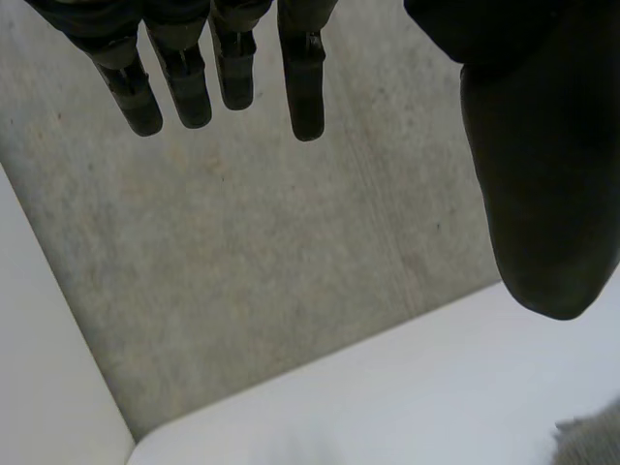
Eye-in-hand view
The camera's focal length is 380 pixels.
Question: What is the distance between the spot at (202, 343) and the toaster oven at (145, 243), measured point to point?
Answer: can't see any toaster oven

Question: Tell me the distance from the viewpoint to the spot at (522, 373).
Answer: about 48.1 cm

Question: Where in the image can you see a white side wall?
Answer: (39, 368)

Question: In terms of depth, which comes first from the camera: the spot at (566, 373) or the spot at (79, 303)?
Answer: the spot at (566, 373)

